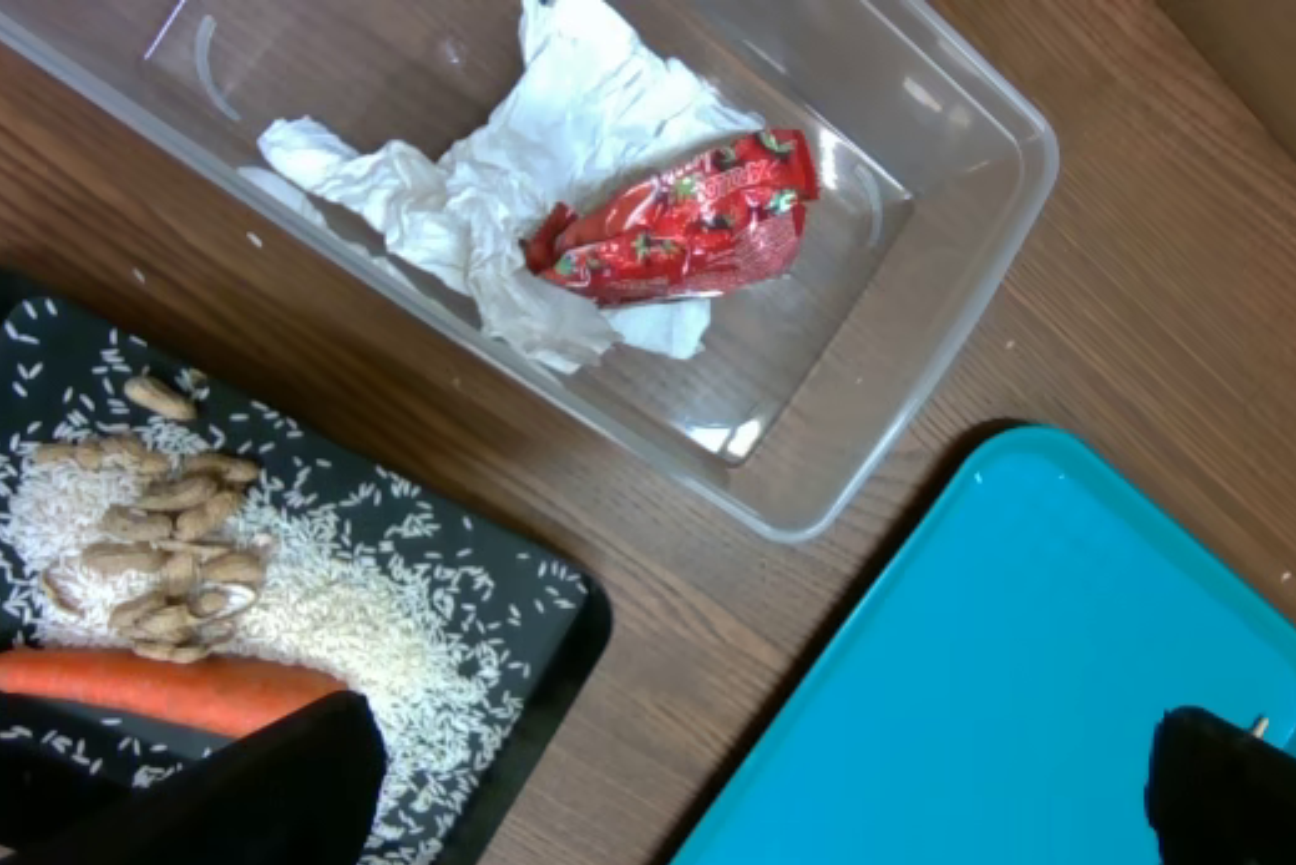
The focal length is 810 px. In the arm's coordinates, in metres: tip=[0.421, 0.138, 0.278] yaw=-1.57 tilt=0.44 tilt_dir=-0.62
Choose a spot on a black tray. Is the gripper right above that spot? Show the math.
Black tray: pixel (31, 327)
Going straight down, the gripper lands at: (602, 463)
Gap right in the picture ≈ -0.213 m
Gap up in the picture ≈ 0.056 m
Picture right, in the arm's axes = (cos(yaw), sin(yaw)) = (cos(-1.57), sin(-1.57)) = (0.001, -1.000)
Picture up, in the arm's axes = (-sin(yaw), cos(yaw)) = (1.000, 0.001)
Move = gap right · picture right + gap up · picture up = -0.213 · (0.001, -1.000) + 0.056 · (1.000, 0.001) = (0.056, 0.213) m
Target = tip + move = (0.421, 0.138) + (0.056, 0.213) = (0.477, 0.351) m
Length of the move = √(0.056² + 0.213²) = 0.220 m
Lined up (within 0.02 m)? 0.220 ≥ 0.02, so no
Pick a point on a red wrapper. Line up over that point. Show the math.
Red wrapper: pixel (696, 235)
Going straight down, the gripper lands at: (602, 463)
Gap right in the picture ≈ 0.032 m
Gap up in the picture ≈ 0.093 m
Picture right, in the arm's axes = (cos(yaw), sin(yaw)) = (cos(-1.57), sin(-1.57)) = (0.001, -1.000)
Picture up, in the arm's axes = (-sin(yaw), cos(yaw)) = (1.000, 0.001)
Move = gap right · picture right + gap up · picture up = 0.032 · (0.001, -1.000) + 0.093 · (1.000, 0.001) = (0.093, -0.032) m
Target = tip + move = (0.421, 0.138) + (0.093, -0.032) = (0.514, 0.106) m
Length of the move = √(0.093² + (-0.032)²) = 0.098 m
Lined up already (within 0.02 m)? 0.098 ≥ 0.02, so no
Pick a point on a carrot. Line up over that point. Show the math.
Carrot: pixel (225, 696)
Going straight down, the gripper lands at: (602, 463)
Gap right in the picture ≈ -0.151 m
Gap up in the picture ≈ -0.089 m
Picture right, in the arm's axes = (cos(yaw), sin(yaw)) = (cos(-1.57), sin(-1.57)) = (0.001, -1.000)
Picture up, in the arm's axes = (-sin(yaw), cos(yaw)) = (1.000, 0.001)
Move = gap right · picture right + gap up · picture up = -0.151 · (0.001, -1.000) + (-0.089) · (1.000, 0.001) = (-0.089, 0.151) m
Target = tip + move = (0.421, 0.138) + (-0.089, 0.151) = (0.332, 0.289) m
Length of the move = √((-0.089)² + 0.151²) = 0.175 m
Lined up already (within 0.02 m)? 0.175 ≥ 0.02, so no
